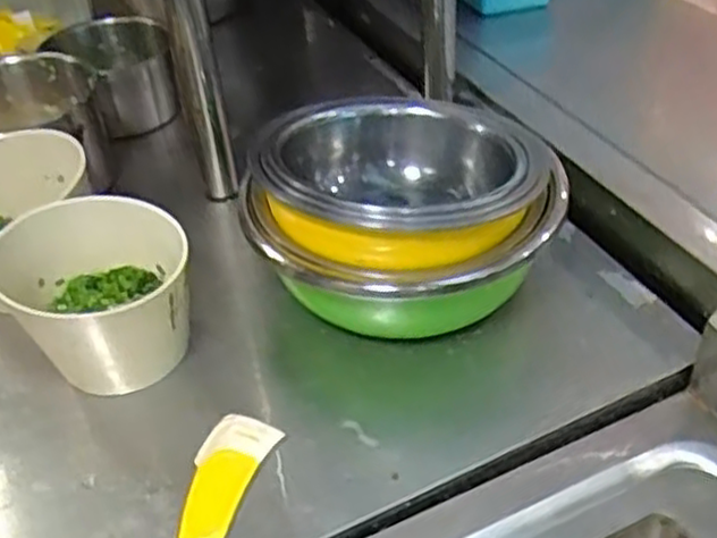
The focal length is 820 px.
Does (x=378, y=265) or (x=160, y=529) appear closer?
(x=160, y=529)

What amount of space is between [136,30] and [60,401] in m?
0.54

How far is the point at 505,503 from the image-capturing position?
58.6cm

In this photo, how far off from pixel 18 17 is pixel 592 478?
2.989 ft

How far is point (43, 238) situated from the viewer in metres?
0.67

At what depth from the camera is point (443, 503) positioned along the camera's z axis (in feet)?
1.92

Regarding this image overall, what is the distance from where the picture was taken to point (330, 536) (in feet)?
1.86

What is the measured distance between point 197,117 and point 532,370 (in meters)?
0.41

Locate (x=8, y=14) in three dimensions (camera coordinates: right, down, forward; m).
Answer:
(-0.438, -0.319, 1.060)

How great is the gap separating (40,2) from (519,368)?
788mm

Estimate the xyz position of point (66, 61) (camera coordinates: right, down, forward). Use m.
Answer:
(-0.310, -0.220, 0.897)

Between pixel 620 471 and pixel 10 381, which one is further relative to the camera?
pixel 10 381

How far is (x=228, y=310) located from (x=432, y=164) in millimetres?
225

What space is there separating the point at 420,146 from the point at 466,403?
0.24m

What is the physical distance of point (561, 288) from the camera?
726 millimetres

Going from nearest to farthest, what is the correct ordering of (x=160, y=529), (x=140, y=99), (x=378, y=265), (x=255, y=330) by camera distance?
(x=160, y=529) < (x=378, y=265) < (x=255, y=330) < (x=140, y=99)

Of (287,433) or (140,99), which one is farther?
(140,99)

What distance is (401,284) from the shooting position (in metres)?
0.62

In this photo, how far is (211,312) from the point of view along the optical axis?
73.4 cm

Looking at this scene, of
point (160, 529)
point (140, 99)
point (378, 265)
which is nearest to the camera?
point (160, 529)

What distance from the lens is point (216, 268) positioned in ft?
2.59

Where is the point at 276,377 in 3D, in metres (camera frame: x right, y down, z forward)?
(-0.067, 0.089, 0.681)

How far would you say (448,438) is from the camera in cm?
61.5
